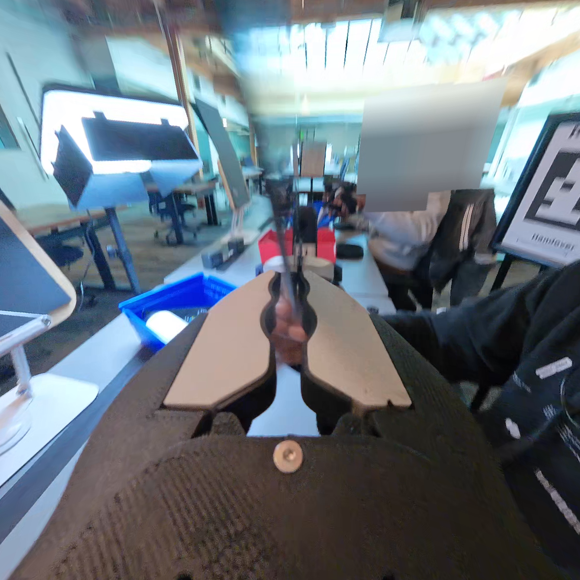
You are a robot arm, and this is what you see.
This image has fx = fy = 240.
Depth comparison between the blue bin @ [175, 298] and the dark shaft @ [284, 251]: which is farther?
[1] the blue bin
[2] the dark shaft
[1] the blue bin
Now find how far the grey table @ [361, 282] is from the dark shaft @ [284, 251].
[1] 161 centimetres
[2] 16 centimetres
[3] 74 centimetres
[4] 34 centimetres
[3] 74 centimetres
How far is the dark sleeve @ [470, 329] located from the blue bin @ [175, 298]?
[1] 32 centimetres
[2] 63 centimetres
[2] 63 centimetres
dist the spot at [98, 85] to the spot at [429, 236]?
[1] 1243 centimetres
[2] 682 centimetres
[2] 682 centimetres
